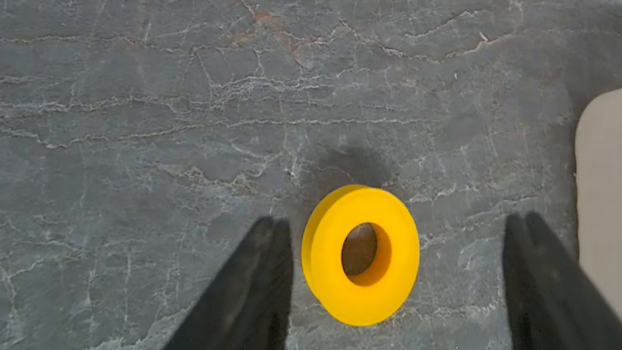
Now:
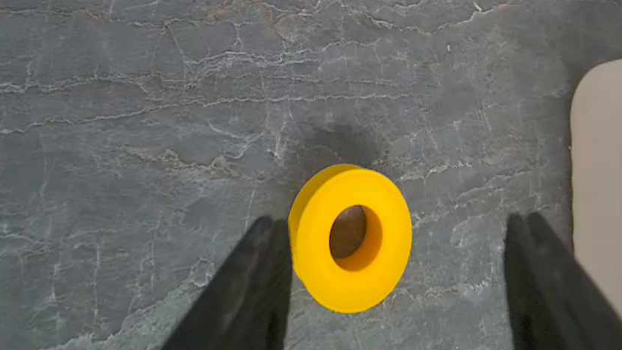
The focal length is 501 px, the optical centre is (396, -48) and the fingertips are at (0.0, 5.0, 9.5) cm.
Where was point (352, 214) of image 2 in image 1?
[363, 232]
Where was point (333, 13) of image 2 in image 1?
[347, 41]
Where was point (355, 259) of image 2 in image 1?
[366, 275]
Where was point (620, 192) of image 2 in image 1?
out of view
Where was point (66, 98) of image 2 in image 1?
[105, 117]
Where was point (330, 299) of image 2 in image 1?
[341, 313]
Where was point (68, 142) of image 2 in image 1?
[105, 157]
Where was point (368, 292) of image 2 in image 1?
[377, 307]
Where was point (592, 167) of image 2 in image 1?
[595, 193]
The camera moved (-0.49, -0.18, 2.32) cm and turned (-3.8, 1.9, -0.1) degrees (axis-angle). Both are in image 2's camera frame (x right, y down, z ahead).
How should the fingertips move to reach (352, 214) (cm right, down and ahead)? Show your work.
Match in image 1: (363, 232)
Lens distortion: small
With the camera's turn undone = (363, 232) rotated by (3.8, -1.9, 0.1) degrees = (347, 190)
Parallax in y = 190 - 214 = -24 px
Pixels from centre = 190 - (-48) = 238 px
Depth = (focal length × move down - pixels from centre × move ahead) / parallax = (501 × (-0.18) - 238 × 2.32) / (-24) = (-90.18 - 552.16) / (-24) = -642.34 / (-24) = 26.8 cm
Right of the camera ≈ -2.4 cm
Down from the camera ≈ 13.1 cm
From the fingertips = (right, down, depth) - fingertips = (-2.4, 13.1, 26.8) - (0.0, 5.0, 9.5) = (-2.4, 8.1, 17.3) cm
Between the fingers? no
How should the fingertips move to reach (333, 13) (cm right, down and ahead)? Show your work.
Match in image 1: (347, 41)
Lens distortion: small
With the camera's turn undone = (347, 41) rotated by (3.8, -1.9, 0.1) degrees = (331, 7)
Parallax in y = 7 - 13 = -6 px, too small to triangulate
Depth by eye ≈ 28.7 cm
Right of the camera ≈ -3.6 cm
Down from the camera ≈ 3.3 cm
From the fingertips = (right, down, depth) - fingertips = (-3.6, 3.3, 28.7) - (0.0, 5.0, 9.5) = (-3.6, -1.7, 19.2) cm
Between the fingers? no
